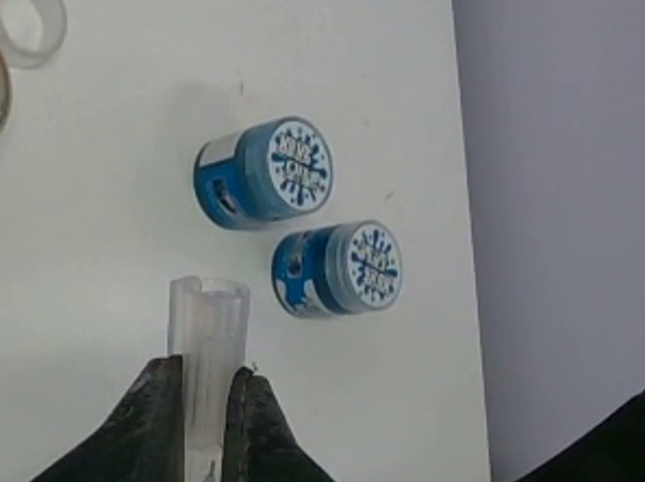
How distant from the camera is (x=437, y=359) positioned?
0.763 metres

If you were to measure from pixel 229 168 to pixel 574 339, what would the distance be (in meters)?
0.411

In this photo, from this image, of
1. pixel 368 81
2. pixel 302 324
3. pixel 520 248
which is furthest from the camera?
pixel 520 248

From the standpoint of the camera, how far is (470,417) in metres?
0.790

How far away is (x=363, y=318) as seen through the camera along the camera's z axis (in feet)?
2.269

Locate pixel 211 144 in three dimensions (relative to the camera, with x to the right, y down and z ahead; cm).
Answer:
(-7.6, -6.5, 58.0)

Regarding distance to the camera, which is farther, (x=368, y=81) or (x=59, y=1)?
(x=368, y=81)

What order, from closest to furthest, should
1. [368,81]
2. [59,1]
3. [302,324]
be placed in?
[59,1]
[302,324]
[368,81]

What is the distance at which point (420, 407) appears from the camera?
2.412 ft

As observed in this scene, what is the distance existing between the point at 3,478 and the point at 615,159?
1.930 feet

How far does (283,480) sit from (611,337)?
744 mm

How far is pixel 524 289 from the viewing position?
2.757 feet

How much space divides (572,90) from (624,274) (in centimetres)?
17.7

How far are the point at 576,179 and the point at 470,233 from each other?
10.7 centimetres

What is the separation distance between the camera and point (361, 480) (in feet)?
2.187

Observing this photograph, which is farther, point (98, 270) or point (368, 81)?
point (368, 81)

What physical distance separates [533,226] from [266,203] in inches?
14.83

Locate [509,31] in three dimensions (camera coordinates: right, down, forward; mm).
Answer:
(180, -203, 862)

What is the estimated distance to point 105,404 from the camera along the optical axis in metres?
0.500

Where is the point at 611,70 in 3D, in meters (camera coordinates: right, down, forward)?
(0.256, -0.151, 0.796)

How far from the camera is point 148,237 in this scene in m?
0.541

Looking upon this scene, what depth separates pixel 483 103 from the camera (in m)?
0.878

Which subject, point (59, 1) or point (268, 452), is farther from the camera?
point (59, 1)
